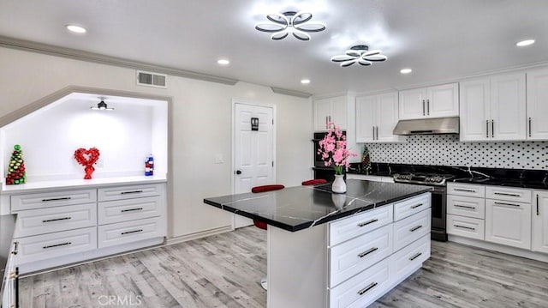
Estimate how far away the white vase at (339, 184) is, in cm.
277.5
